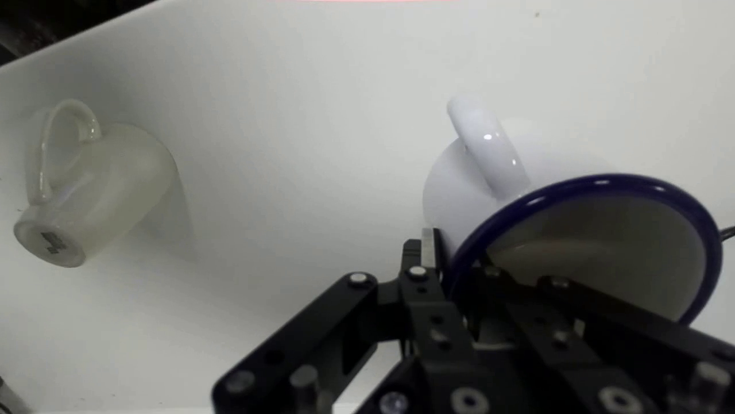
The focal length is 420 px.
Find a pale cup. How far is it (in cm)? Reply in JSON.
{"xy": [109, 184], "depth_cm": 30.2}
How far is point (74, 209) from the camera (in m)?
0.28
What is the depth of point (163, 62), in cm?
29.2
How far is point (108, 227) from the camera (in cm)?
30.0
